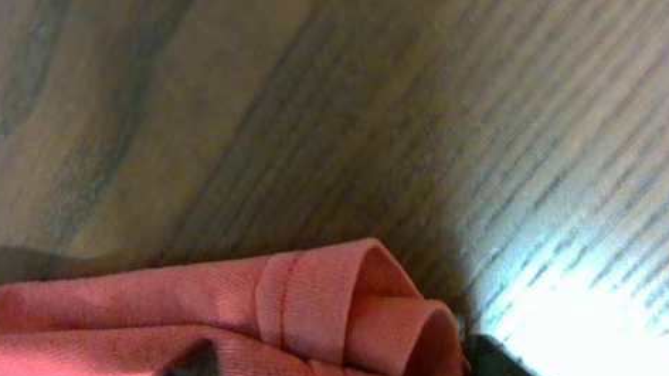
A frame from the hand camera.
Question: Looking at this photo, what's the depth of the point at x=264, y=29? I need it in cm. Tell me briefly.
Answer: The camera sees the point at x=264, y=29 at a depth of 8.5 cm.

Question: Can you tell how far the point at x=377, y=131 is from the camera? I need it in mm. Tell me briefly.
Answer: From where the picture was taken, the point at x=377, y=131 is about 87 mm away.

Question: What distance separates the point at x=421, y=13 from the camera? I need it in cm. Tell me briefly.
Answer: From the lens, the point at x=421, y=13 is about 8.2 cm away.

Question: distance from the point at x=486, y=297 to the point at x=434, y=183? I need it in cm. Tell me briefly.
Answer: The estimated distance from the point at x=434, y=183 to the point at x=486, y=297 is 2.6 cm.

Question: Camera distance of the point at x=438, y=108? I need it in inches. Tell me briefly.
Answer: The estimated depth of the point at x=438, y=108 from the camera is 3.4 in.

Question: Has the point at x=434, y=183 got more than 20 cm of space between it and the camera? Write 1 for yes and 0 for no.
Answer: 0

